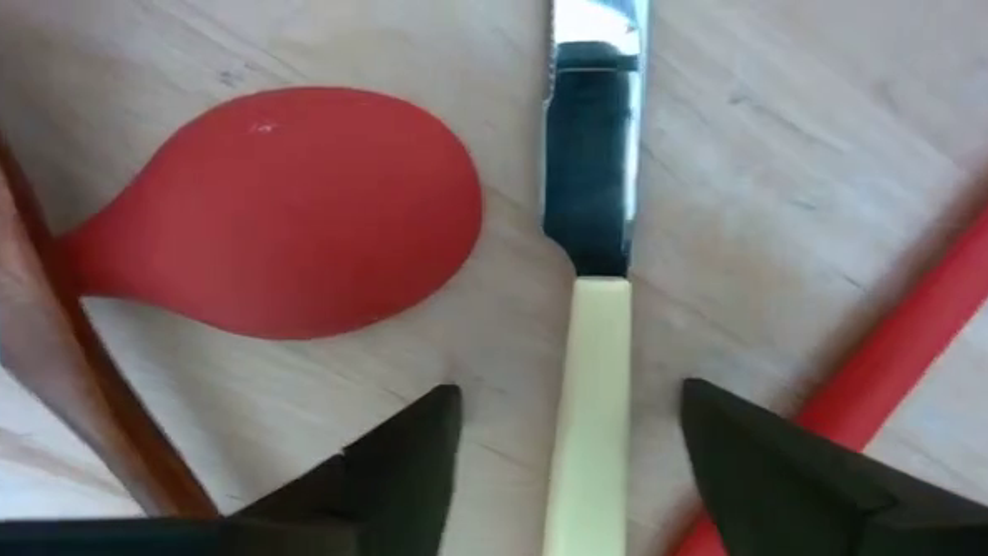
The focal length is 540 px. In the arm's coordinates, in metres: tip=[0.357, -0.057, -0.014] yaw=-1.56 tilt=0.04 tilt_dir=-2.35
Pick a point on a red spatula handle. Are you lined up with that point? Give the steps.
Red spatula handle: pixel (910, 333)
Spot straight below the gripper: (565, 398)
Error right in the picture ≈ 0.060 m
Error up in the picture ≈ 0.017 m
Picture right, in the arm's axes = (cos(yaw), sin(yaw)) = (cos(-1.56), sin(-1.56)) = (0.011, -1.000)
Picture up, in the arm's axes = (-sin(yaw), cos(yaw)) = (1.000, 0.011)
Move = error right · picture right + error up · picture up = 0.060 · (0.011, -1.000) + 0.017 · (1.000, 0.011) = (0.018, -0.060) m
Target = tip + move = (0.357, -0.057) + (0.018, -0.060) = (0.375, -0.117) m
Distance to move = √(0.018² + (-0.060)²) = 0.063 m
Lined up (within 0.02 m)? 0.063 ≥ 0.02, so no
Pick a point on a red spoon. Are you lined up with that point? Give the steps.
Red spoon: pixel (286, 212)
Spot straight below the gripper: (565, 398)
Error right in the picture ≈ -0.046 m
Error up in the picture ≈ 0.040 m
Picture right, in the arm's axes = (cos(yaw), sin(yaw)) = (cos(-1.56), sin(-1.56)) = (0.011, -1.000)
Picture up, in the arm's axes = (-sin(yaw), cos(yaw)) = (1.000, 0.011)
Move = error right · picture right + error up · picture up = -0.046 · (0.011, -1.000) + 0.040 · (1.000, 0.011) = (0.039, 0.046) m
Target = tip + move = (0.357, -0.057) + (0.039, 0.046) = (0.396, -0.011) m
Distance to move = √(0.039² + 0.046²) = 0.060 m
Lined up (within 0.02 m)? 0.060 ≥ 0.02, so no
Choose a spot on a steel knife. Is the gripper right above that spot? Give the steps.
Steel knife: pixel (586, 317)
Spot straight below the gripper: (565, 398)
Error right in the picture ≈ 0.001 m
Error up in the picture ≈ 0.023 m
Picture right, in the arm's axes = (cos(yaw), sin(yaw)) = (cos(-1.56), sin(-1.56)) = (0.011, -1.000)
Picture up, in the arm's axes = (-sin(yaw), cos(yaw)) = (1.000, 0.011)
Move = error right · picture right + error up · picture up = 0.001 · (0.011, -1.000) + 0.023 · (1.000, 0.011) = (0.023, -0.001) m
Target = tip + move = (0.357, -0.057) + (0.023, -0.001) = (0.380, -0.058) m
Distance to move = √(0.023² + (-0.001)²) = 0.023 m
Lined up (within 0.02 m)? 0.023 ≥ 0.02, so no
